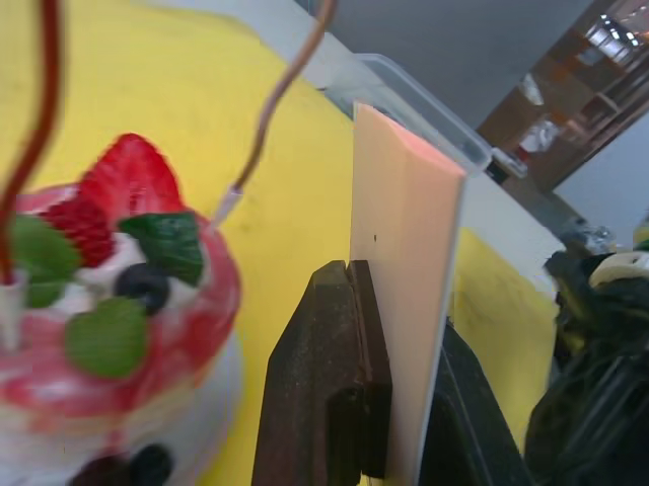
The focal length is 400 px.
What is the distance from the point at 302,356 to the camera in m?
0.061

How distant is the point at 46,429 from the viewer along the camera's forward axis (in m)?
0.111

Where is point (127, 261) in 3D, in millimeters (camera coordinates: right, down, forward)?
(-55, 5, 111)

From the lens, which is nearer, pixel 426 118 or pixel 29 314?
pixel 29 314

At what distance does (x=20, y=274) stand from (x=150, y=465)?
8.1 centimetres

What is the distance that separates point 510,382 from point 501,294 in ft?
0.350

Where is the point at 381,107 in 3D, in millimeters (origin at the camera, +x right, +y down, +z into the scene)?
(81, -192, 570)

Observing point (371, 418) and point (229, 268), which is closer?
point (371, 418)

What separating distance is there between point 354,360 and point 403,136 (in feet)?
0.116

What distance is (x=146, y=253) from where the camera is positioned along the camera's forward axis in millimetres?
116

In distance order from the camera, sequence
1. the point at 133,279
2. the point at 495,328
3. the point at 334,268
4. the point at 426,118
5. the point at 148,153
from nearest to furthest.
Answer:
the point at 334,268 < the point at 133,279 < the point at 148,153 < the point at 495,328 < the point at 426,118

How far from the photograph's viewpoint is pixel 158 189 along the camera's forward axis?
12.9 cm

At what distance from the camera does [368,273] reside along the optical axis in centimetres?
7.8

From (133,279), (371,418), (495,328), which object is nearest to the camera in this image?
(371,418)

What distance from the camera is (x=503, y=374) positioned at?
0.978 ft

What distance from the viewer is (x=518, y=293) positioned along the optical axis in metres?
0.400

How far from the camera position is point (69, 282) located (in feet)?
0.330

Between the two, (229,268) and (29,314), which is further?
(229,268)

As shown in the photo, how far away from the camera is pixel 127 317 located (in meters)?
0.105

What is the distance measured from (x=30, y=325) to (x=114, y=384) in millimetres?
25

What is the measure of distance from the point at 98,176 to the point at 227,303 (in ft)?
0.187

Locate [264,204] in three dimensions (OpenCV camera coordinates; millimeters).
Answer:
(-43, -27, 285)

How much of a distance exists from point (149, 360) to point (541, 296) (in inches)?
16.54
